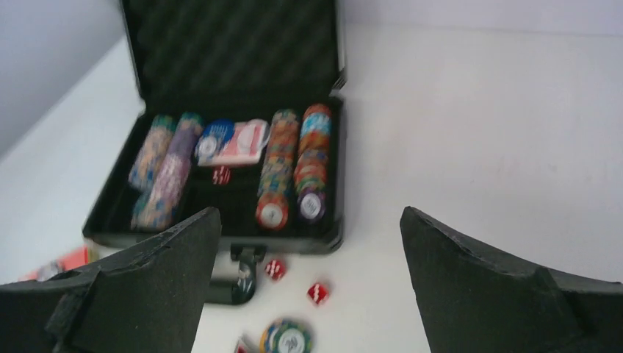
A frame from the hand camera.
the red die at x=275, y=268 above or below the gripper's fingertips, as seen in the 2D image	below
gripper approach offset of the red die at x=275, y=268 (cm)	6.6
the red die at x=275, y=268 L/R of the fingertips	left
